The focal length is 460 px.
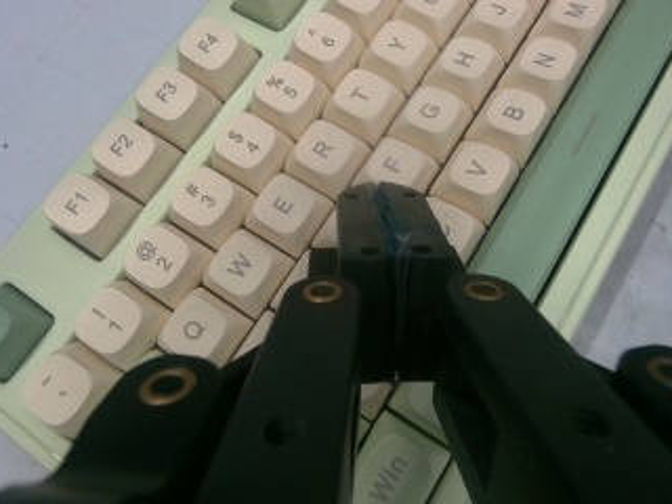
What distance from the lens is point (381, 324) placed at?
0.086 meters

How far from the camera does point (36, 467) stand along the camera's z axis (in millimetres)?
140

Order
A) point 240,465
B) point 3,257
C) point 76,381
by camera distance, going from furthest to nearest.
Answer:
point 3,257
point 76,381
point 240,465

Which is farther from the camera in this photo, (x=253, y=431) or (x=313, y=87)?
(x=313, y=87)

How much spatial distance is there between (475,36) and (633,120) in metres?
0.049

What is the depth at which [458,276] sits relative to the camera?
0.267 ft

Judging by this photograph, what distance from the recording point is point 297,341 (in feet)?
0.217

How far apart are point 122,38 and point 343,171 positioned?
0.134 meters

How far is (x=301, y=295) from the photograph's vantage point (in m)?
0.077

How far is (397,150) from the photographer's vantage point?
11.8cm

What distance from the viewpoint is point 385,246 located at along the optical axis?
86 mm

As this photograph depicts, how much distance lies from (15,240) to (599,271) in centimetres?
15.6

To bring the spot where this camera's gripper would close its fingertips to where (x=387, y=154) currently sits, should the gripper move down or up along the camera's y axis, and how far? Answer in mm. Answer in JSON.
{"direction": "up", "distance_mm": 21}

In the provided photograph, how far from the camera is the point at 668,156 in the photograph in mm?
135

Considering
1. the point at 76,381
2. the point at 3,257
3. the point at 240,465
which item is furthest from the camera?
the point at 3,257

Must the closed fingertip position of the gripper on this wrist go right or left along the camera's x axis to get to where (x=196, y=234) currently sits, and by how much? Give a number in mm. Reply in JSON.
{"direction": "left", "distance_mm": 45}

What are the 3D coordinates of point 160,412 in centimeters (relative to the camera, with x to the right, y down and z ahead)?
(-2.2, 2.0, 5.8)

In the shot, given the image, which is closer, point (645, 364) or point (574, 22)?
point (645, 364)

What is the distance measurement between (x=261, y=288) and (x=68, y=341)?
0.053m

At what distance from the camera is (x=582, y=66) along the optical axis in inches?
4.95

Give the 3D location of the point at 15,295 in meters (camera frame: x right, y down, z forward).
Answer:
(-0.085, 0.011, 0.123)

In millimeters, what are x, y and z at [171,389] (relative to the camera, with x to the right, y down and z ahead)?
(-23, 19, 64)

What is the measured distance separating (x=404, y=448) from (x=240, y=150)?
0.083 meters

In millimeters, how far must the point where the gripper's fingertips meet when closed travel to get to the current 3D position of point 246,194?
37

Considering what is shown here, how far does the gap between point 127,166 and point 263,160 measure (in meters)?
0.036

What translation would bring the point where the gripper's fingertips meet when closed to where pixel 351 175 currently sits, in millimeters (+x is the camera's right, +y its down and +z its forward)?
(-5, -16, 14)
